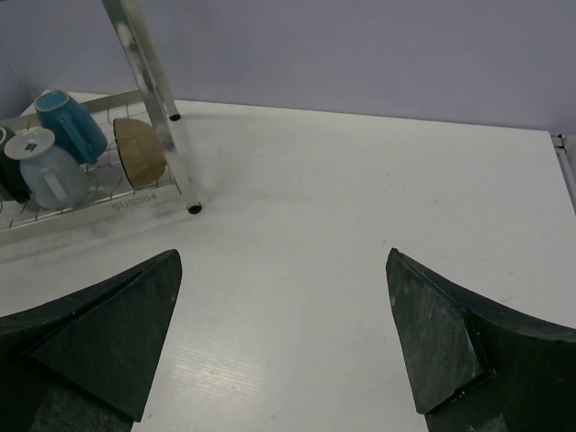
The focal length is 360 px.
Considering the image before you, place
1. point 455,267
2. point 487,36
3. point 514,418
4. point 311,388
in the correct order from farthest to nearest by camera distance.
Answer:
1. point 487,36
2. point 455,267
3. point 311,388
4. point 514,418

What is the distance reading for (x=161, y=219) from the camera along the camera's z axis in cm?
60.3

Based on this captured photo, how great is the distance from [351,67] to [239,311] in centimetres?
46.3

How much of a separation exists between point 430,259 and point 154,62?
1.932 ft

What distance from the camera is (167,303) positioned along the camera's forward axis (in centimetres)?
13.6

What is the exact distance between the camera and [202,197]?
0.625 metres

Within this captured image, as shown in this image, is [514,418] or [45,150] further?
[45,150]

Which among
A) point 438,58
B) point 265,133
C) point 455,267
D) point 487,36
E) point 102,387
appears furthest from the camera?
point 265,133

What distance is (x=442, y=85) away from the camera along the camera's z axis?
0.638 metres

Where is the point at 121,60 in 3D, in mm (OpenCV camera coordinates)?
(-345, -323, 749)

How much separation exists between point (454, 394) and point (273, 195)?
21.26 inches

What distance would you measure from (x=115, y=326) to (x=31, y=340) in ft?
0.100

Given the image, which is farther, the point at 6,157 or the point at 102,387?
the point at 6,157

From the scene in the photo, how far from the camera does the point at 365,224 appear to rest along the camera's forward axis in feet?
1.852

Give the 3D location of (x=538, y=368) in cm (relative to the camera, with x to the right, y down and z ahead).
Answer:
(3.9, 2.4, 5.5)

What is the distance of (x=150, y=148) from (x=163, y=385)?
331mm

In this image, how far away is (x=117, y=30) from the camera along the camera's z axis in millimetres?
427

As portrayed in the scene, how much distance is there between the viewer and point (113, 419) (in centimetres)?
9.7

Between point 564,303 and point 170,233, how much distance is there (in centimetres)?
57.4

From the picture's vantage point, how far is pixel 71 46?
2.464 ft

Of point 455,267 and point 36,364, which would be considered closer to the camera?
point 36,364

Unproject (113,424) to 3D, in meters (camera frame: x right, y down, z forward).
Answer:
(-0.047, 0.056, 0.098)

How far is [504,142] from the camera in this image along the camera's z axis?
2.129 feet
